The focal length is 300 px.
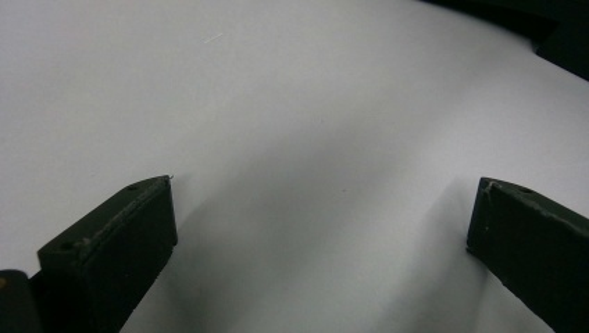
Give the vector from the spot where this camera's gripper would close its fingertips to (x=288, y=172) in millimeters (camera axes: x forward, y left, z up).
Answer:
(1, 12, 5)

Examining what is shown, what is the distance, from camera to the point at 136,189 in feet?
0.256

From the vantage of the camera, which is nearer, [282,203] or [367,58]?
[282,203]

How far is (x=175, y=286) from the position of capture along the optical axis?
0.317ft

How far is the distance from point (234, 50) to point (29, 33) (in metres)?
0.101

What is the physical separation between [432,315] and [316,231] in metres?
0.045

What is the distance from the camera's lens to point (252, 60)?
13.7cm

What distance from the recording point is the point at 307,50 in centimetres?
13.9

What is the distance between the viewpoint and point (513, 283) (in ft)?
0.242

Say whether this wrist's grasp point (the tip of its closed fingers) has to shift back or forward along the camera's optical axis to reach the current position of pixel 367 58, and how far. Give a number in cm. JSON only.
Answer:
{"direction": "forward", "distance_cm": 2.3}

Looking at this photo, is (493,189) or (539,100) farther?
(539,100)

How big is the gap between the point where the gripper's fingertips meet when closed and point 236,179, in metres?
0.031

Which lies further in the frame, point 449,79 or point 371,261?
point 449,79

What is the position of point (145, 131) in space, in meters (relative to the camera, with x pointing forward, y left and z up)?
(0.123, 0.061, 0.015)

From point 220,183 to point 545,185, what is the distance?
0.121m

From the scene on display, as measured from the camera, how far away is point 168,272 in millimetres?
97

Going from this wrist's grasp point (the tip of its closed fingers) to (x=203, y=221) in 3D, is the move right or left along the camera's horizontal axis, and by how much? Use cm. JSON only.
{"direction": "left", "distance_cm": 4.2}

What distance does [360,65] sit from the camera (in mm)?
135

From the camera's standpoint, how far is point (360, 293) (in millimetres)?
97

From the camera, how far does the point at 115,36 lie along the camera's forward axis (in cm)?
14.5

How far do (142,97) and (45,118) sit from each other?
4.1 cm

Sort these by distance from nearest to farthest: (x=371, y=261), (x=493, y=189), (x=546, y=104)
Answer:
(x=493, y=189), (x=371, y=261), (x=546, y=104)

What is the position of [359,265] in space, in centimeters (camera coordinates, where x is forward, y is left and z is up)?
(10.1, -2.2, -3.3)

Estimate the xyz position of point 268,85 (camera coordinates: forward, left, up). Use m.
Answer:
(0.131, 0.011, 0.036)

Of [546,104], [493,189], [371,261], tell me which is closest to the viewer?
[493,189]

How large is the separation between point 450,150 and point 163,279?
0.369 feet

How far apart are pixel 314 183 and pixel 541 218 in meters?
0.066
